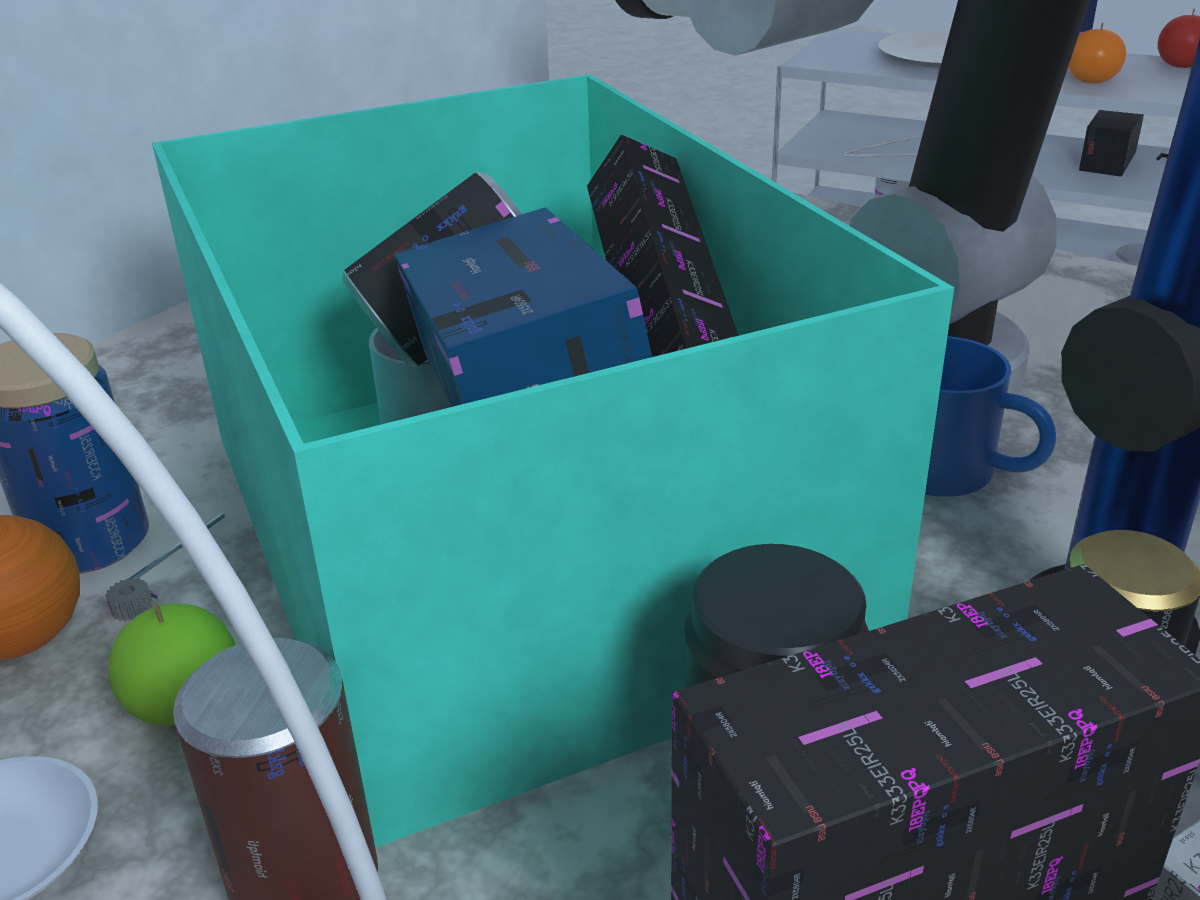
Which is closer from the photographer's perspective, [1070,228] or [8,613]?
[8,613]

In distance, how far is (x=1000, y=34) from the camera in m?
0.73

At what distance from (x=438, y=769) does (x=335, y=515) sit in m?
0.15

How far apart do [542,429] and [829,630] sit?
13.8 cm

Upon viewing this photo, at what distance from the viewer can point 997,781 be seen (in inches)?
13.27

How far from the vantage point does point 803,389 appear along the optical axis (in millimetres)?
536

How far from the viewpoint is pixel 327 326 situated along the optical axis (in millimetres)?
858

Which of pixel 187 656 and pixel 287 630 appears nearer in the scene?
pixel 187 656

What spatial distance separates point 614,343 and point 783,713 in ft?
0.86

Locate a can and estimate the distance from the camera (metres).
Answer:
[269,775], 0.463 metres

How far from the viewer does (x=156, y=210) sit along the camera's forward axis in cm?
102.0

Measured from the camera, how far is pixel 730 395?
20.47 inches

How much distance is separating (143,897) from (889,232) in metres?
0.61

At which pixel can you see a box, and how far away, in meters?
(519, 307), 0.574 meters

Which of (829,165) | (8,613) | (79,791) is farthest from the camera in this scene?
(829,165)

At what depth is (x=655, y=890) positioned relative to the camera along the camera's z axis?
0.54m

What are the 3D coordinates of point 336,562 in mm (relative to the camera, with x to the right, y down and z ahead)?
(-104, 44, 476)

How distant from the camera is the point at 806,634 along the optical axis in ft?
1.51

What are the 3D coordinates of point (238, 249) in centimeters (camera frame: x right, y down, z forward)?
(-24.1, -13.4, 80.4)
